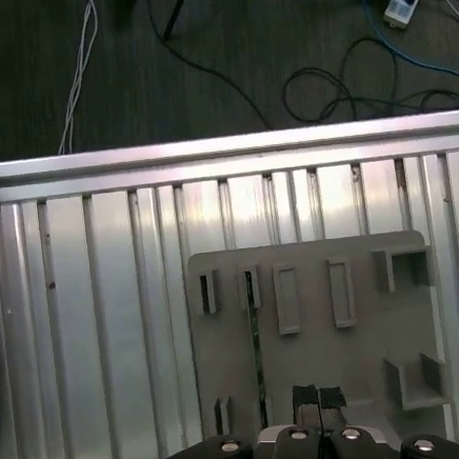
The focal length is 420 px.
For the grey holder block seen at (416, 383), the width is 51 millimeters.
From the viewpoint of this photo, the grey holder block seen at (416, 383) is 355 millimeters away.
